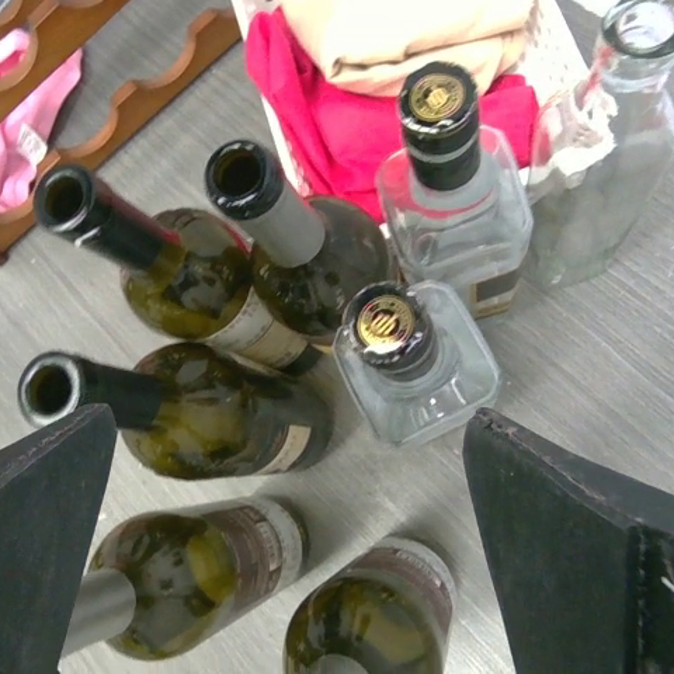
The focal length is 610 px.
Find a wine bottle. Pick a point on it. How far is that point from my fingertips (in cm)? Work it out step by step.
Where the fingertips would meet: pixel (283, 418), depth ≈ 14.9 cm
Wine bottle: pixel (218, 420), depth ≈ 30.6 cm
Forward = object depth - fingertip depth = 30.6 - 14.9 = 15.7 cm
Right of the fingertips ≈ -3.6 cm
Down from the fingertips ≈ 2.0 cm
Distance = √(forward² + right² + down²) = √(15.7² + (-3.6)² + 2.0²) = 16.2 cm
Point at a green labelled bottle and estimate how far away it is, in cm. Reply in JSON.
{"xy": [371, 624], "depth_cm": 26.0}
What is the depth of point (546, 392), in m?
0.445
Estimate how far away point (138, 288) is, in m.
0.321
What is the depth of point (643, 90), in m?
0.235
